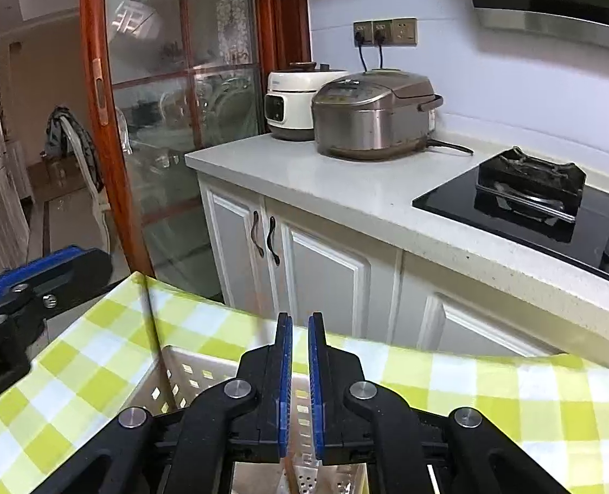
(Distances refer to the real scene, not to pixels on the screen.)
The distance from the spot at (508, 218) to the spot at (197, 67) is 113.4cm.
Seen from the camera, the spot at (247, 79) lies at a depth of 125.7cm.
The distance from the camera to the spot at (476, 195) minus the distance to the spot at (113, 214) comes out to -48.1cm.
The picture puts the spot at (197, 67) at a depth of 107.8cm.
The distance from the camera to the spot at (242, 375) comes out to 8.8cm.
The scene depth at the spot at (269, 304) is 99.1cm.
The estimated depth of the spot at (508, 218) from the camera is 47.2cm.
